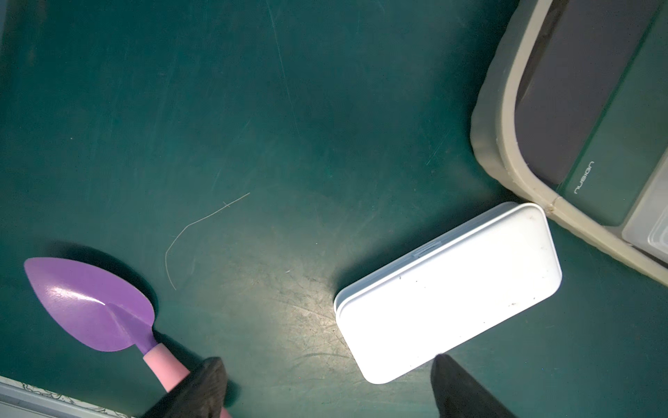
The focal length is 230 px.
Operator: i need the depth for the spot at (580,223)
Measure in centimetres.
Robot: around 16.7 cm
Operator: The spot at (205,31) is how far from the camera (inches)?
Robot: around 6.9 in
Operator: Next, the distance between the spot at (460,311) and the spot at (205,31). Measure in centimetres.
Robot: around 29.7 cm
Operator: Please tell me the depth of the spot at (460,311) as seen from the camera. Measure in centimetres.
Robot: around 20.7 cm
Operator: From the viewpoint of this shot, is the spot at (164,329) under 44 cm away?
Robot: yes
